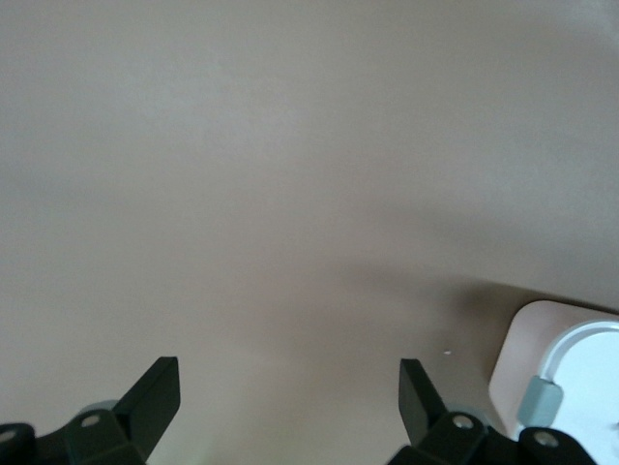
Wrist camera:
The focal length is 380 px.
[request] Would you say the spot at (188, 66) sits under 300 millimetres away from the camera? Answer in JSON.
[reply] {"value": false}
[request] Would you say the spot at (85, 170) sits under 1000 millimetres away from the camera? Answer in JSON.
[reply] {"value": true}
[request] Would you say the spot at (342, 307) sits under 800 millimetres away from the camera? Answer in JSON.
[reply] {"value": true}
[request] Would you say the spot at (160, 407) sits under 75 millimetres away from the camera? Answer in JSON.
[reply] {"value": false}
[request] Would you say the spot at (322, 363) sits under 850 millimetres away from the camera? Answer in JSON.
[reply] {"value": true}
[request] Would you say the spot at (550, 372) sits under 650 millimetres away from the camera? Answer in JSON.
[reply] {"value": true}
